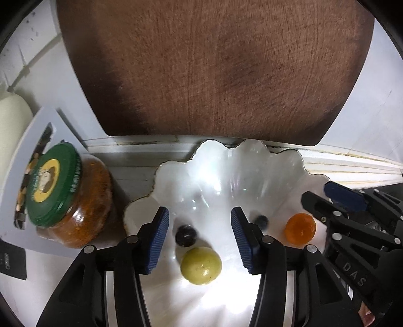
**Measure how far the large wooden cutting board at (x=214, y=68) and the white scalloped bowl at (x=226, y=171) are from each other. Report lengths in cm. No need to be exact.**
I'd say 14 centimeters.

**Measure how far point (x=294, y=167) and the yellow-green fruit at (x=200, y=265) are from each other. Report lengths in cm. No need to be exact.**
I'd say 17 centimeters.

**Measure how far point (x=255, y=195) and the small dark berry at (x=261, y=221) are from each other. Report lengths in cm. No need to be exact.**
I'd say 4 centimeters.

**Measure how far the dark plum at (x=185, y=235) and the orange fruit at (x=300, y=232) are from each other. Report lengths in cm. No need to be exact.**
I'd say 14 centimeters.

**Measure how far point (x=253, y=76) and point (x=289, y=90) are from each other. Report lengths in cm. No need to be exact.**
I'd say 4 centimeters.

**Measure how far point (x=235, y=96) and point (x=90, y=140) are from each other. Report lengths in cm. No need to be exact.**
I'd say 24 centimeters.

